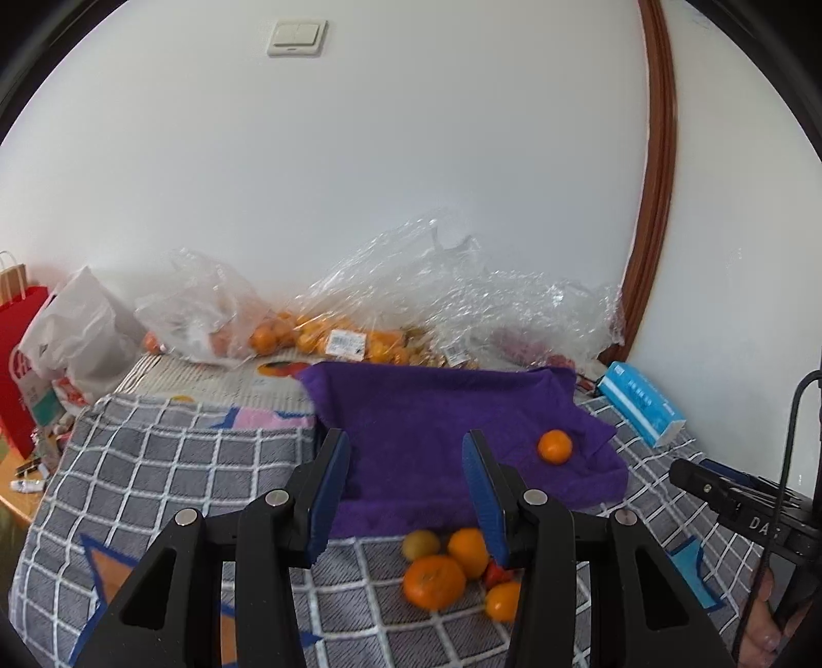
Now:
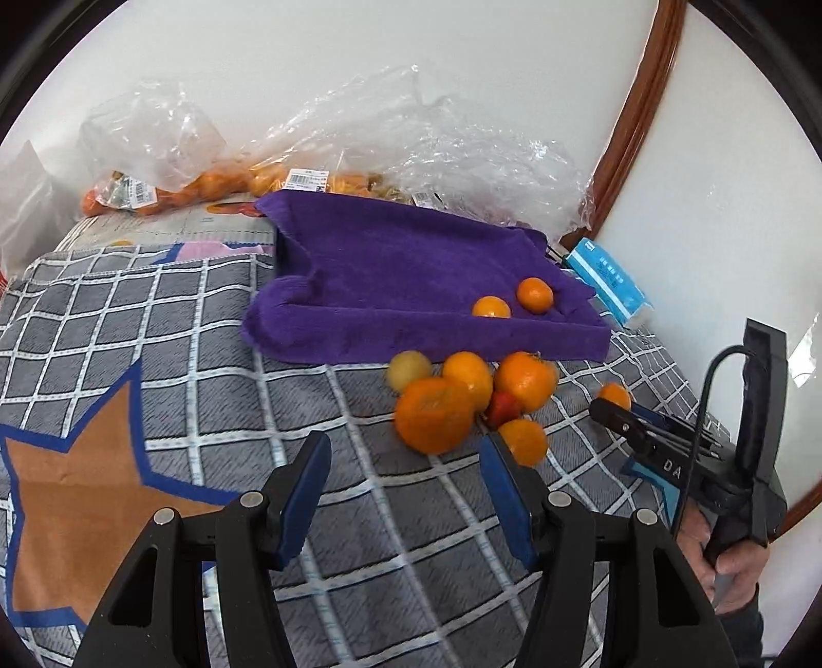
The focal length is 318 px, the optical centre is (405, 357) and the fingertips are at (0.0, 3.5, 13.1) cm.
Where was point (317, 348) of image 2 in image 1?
[349, 525]
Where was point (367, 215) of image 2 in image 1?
[399, 382]
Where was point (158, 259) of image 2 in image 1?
[217, 423]
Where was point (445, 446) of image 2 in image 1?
[439, 605]
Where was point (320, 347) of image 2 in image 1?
[352, 524]
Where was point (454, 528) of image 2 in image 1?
[438, 662]
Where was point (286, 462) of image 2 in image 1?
[318, 609]
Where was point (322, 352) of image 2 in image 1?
[353, 527]
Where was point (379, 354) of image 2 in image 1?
[399, 528]
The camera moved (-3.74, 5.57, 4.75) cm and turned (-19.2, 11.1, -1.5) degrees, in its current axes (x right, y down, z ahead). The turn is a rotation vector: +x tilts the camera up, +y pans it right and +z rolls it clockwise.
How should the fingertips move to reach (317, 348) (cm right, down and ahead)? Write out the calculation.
Same point in image 1: (349, 525)
Lens distortion: too large to triangulate
Depth ≈ 17.4 cm
Right of the camera = (x - centre x) × depth / focal length = (317 - 405) × 17.4 / 318 = -4.8 cm
Down from the camera = (y - centre y) × depth / focal length = (348 - 357) × 17.4 / 318 = -0.5 cm
From the fingertips = (right, down, depth) - fingertips = (-4.8, -0.5, 17.4) - (0.0, 3.5, 13.1) = (-4.8, -4.0, 4.3) cm
Between the fingers? no
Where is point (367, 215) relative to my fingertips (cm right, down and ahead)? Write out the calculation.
Same point in image 1: (399, 382)
Lens distortion: too large to triangulate
Depth ≈ 31.7 cm
Right of the camera ≈ -4.1 cm
Down from the camera ≈ -15.3 cm
From the fingertips = (right, down, depth) - fingertips = (-4.1, -15.3, 31.7) - (0.0, 3.5, 13.1) = (-4.1, -18.8, 18.6) cm
Between the fingers? no
